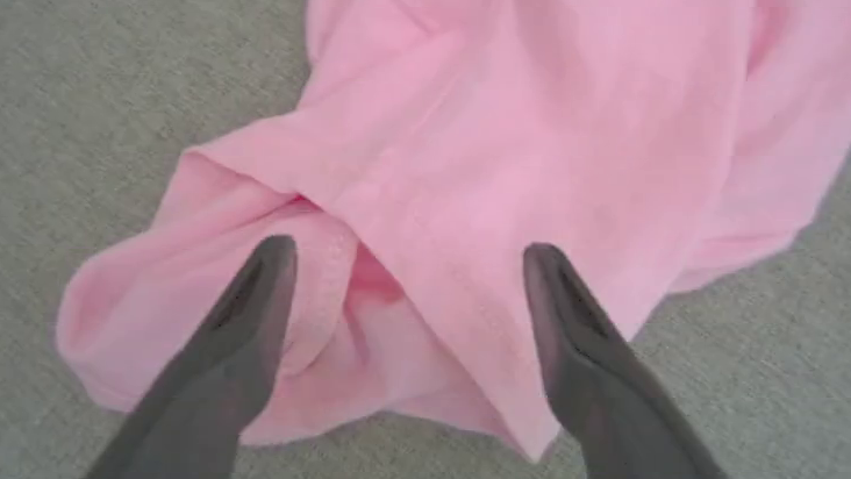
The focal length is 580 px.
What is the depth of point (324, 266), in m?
0.13
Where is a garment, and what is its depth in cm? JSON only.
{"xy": [614, 0], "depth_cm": 12.9}
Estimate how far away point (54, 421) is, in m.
0.14
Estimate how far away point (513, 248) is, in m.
0.13
